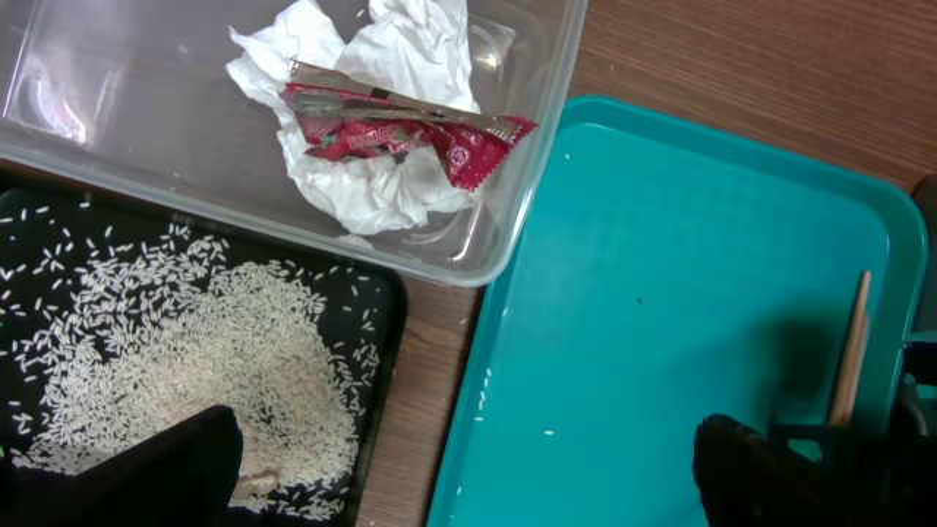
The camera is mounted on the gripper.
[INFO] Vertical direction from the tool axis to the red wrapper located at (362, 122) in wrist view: up
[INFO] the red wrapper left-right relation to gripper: left
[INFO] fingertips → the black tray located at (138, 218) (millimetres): 293
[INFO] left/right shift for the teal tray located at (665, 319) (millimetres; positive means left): -137
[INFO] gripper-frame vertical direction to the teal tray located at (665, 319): down
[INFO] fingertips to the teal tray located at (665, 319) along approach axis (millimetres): 211
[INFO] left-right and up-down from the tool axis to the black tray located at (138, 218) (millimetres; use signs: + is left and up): (207, -32)
